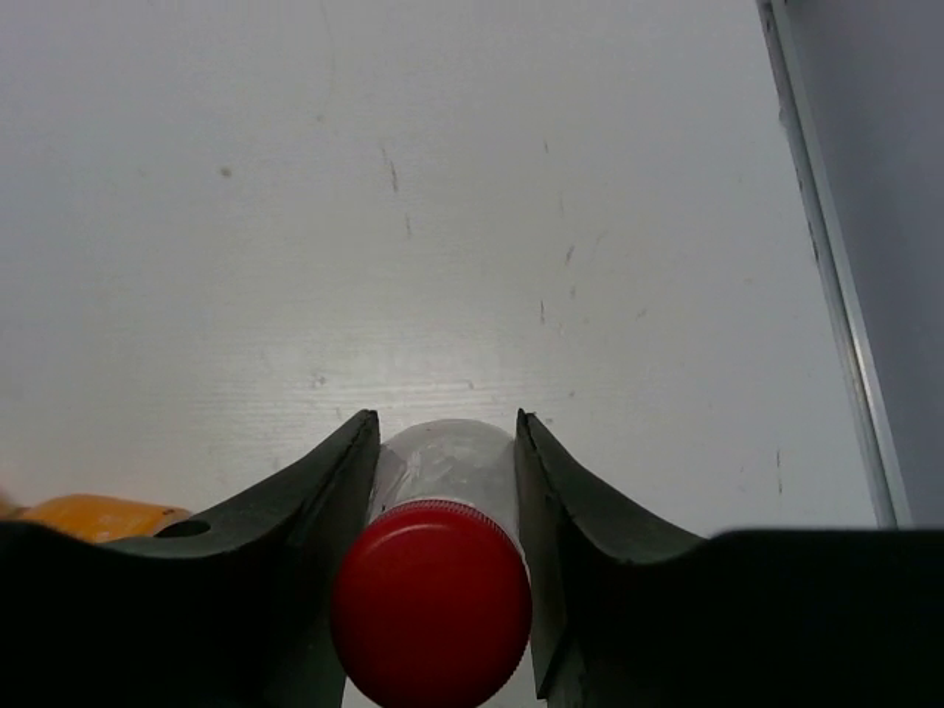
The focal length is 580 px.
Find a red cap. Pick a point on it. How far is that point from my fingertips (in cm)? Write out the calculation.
Where the fingertips would meet: at (447, 427), depth ≈ 14.9 cm
Red cap: at (431, 605), depth ≈ 8.2 cm
Forward = object depth - fingertip depth = 8.2 - 14.9 = -6.7 cm
Right of the fingertips ≈ 0.0 cm
Down from the fingertips ≈ 1.8 cm
Distance = √(forward² + right² + down²) = √((-6.7)² + 0.0² + 1.8²) = 6.9 cm
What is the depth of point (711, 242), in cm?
38.4
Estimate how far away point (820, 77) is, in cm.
43.3
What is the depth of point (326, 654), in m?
0.092
